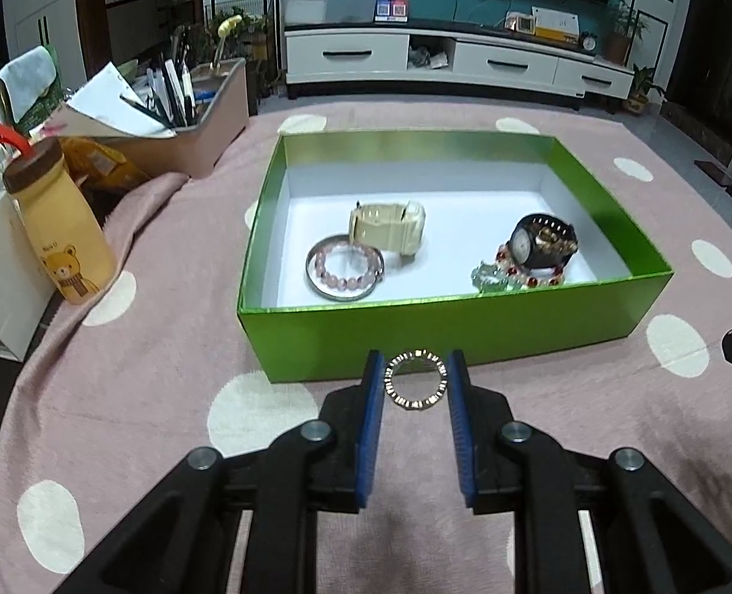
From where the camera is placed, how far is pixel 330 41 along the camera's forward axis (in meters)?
1.465

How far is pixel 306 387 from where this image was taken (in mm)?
234

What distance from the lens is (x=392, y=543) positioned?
0.169 metres

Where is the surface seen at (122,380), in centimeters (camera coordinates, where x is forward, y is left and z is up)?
(22.9, 18.1, -6.4)

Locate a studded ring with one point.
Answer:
[416, 380]

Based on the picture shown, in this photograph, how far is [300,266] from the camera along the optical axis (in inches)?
11.85

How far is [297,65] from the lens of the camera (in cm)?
154.7

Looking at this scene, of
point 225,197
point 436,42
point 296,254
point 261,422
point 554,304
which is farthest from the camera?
point 436,42

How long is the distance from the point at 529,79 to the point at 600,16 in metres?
0.814

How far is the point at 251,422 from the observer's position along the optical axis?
8.52 inches

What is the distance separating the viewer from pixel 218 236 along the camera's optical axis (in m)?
0.331

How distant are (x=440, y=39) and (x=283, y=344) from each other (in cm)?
196.1

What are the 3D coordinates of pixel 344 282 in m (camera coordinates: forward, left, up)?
(0.281, 0.016, 0.011)

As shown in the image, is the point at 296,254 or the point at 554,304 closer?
the point at 554,304

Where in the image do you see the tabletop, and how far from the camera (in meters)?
[127,403], 0.218 meters

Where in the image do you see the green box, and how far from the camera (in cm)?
[451, 327], 20.1 cm

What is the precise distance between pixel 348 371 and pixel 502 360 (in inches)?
4.03

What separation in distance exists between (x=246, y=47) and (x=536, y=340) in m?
1.993

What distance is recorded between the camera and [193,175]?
0.399 m

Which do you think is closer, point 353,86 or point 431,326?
point 431,326
